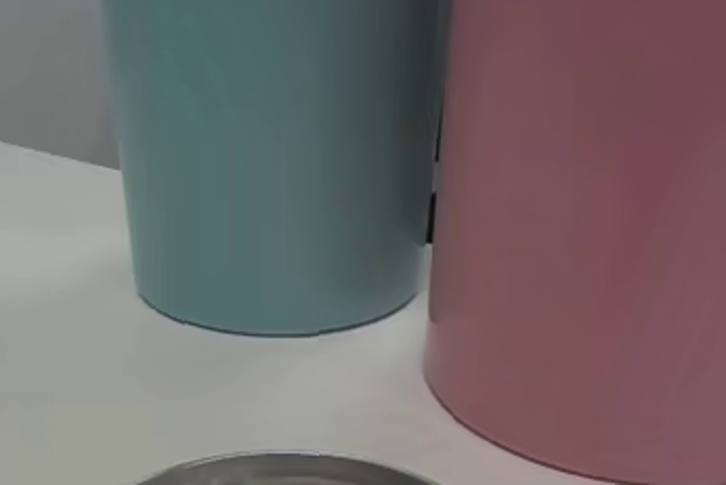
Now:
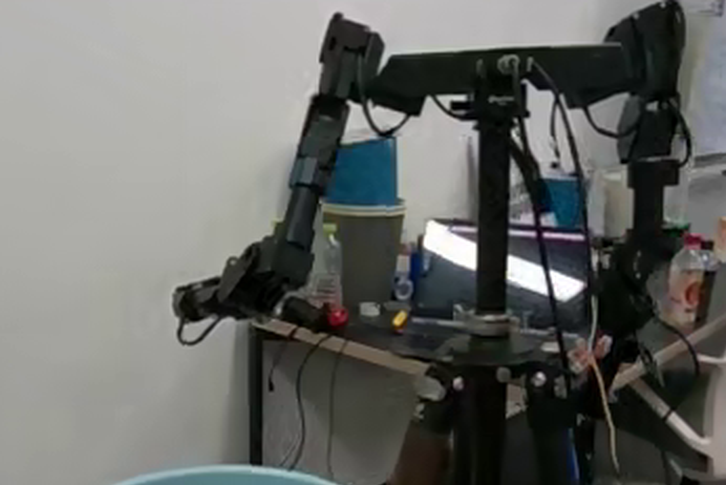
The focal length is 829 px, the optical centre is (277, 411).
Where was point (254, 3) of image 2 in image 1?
out of view
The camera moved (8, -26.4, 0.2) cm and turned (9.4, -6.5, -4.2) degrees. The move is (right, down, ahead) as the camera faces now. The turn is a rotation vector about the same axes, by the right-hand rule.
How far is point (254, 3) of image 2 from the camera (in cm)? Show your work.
Same point in image 1: out of view, so can't triangulate
Depth ~ 169.0 cm
